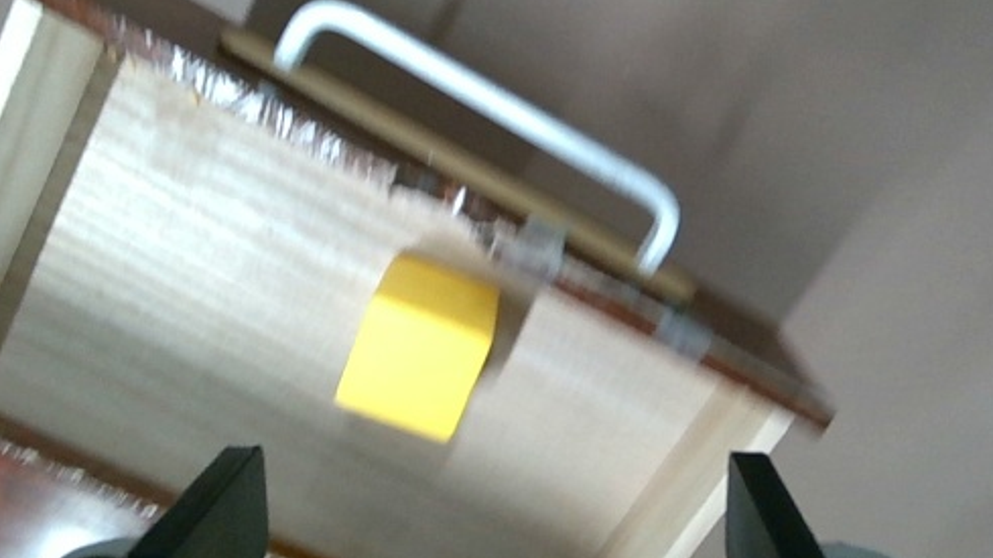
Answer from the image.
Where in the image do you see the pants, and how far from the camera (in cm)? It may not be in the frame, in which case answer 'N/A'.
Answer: N/A
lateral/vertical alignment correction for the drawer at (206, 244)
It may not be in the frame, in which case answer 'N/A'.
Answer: Left: 14.0 cm and up: 1.3 cm.
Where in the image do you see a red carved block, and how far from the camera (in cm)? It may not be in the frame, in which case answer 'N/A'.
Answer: N/A
